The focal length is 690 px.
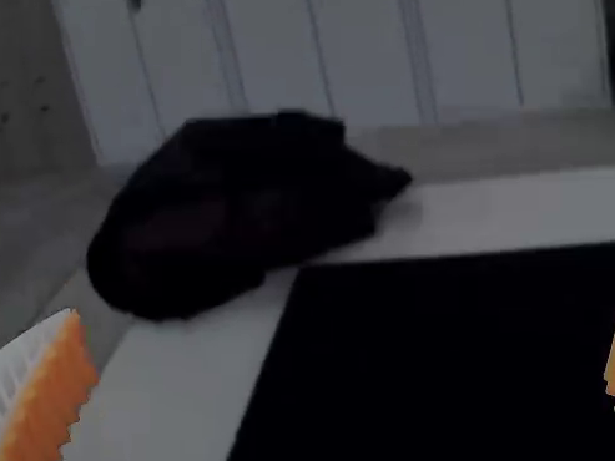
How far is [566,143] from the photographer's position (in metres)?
2.898

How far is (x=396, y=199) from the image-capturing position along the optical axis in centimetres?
105.3

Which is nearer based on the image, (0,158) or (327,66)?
(327,66)

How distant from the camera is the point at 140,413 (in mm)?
690

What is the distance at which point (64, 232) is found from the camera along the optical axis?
321.3 centimetres

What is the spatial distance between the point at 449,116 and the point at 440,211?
2566 mm

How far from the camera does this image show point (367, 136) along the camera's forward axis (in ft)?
11.339

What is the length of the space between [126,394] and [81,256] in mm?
2351

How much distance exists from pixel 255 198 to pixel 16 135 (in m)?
3.616

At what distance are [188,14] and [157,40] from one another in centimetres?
23.8

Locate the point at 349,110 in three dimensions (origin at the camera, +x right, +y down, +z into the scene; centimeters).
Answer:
(21.6, -62.0, 351.2)

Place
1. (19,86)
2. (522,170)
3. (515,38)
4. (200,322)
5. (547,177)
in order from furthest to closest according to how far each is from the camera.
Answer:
(19,86)
(515,38)
(522,170)
(547,177)
(200,322)

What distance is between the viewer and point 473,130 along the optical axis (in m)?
3.266

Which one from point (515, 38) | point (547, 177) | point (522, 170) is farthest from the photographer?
point (515, 38)

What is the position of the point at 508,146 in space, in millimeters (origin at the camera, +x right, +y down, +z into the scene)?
(906, -381, 2998)

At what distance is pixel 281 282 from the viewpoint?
2.929 feet

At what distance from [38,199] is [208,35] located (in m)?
1.406

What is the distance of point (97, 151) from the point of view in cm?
389.9

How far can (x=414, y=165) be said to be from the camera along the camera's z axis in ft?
9.776

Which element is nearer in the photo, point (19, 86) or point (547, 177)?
point (547, 177)

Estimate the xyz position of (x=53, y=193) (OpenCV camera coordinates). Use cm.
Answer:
(-150.5, -20.9, 377.0)

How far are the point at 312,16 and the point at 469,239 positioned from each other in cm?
262.7

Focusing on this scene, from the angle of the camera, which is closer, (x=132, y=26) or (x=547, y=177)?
(x=547, y=177)
